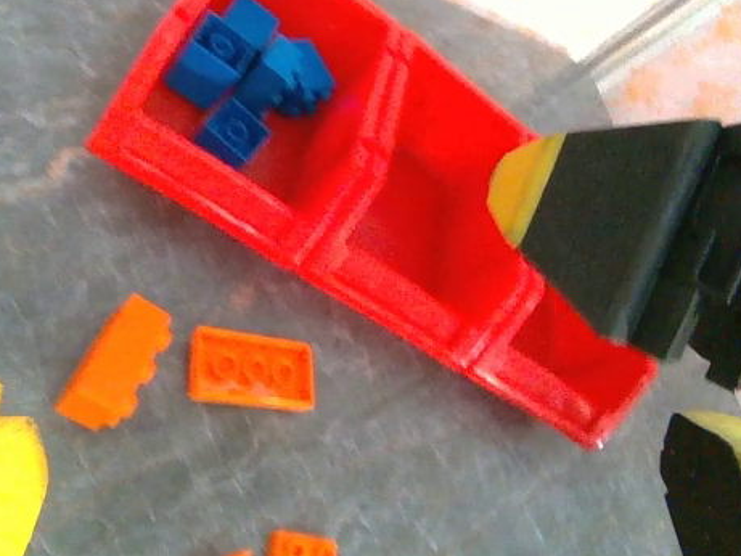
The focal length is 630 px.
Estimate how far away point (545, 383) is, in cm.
39.0
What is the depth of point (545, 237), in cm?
17.3
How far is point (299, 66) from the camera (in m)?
0.40
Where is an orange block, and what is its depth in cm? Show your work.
Location: (118, 363)
Edges: (84, 424), (156, 306)
Span in the image = √((156 - 84)² + (424 - 306)²) = 138 px
Actual span ≈ 5.4 cm
Depth = focal length × actual span / span in the image = 630 × 5.4 / 138 = 24.7 cm
